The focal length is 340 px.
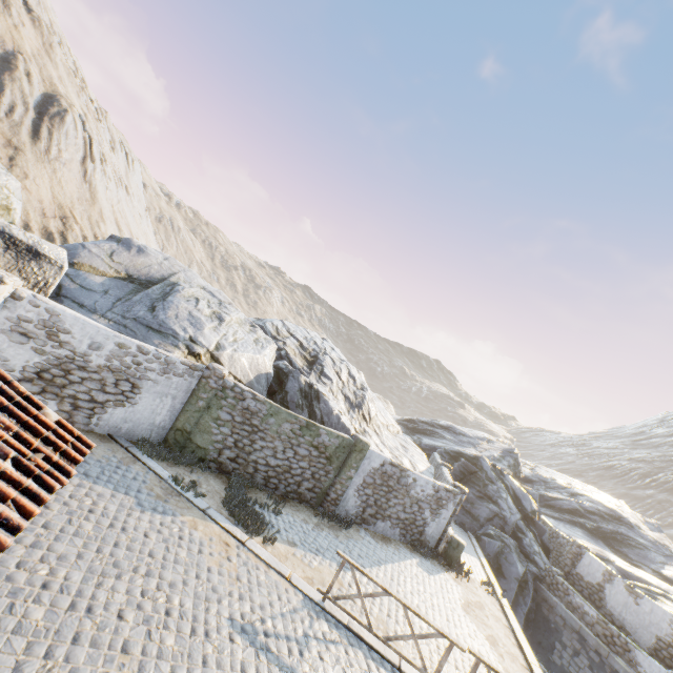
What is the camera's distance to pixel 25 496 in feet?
9.16

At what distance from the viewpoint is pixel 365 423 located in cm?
2142

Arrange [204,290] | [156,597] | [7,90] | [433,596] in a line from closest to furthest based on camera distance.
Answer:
1. [156,597]
2. [433,596]
3. [204,290]
4. [7,90]

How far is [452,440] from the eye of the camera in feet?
104

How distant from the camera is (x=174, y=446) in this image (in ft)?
36.7

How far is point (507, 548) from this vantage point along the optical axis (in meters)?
20.3

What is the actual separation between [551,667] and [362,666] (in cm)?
1716

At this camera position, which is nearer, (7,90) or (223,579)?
(223,579)

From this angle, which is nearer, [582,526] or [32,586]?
[32,586]

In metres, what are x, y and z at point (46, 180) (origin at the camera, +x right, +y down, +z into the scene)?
(-22.38, -12.07, 26.00)

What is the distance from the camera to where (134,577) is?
20.7ft

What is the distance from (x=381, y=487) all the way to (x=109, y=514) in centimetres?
981

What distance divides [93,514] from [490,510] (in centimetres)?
2259

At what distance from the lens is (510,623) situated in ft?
41.5

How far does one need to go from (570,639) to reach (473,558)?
6.07 metres

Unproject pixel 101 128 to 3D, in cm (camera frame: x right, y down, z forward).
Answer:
(-2903, -2565, 4156)

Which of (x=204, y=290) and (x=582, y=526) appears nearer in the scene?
(x=204, y=290)

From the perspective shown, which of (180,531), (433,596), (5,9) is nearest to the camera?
(180,531)

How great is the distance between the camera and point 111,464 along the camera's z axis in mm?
9094

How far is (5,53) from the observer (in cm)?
2728

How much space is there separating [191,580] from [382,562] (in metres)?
7.48

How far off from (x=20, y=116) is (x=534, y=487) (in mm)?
52985

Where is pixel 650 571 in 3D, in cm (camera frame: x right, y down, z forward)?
(2293, 1717, 2458)
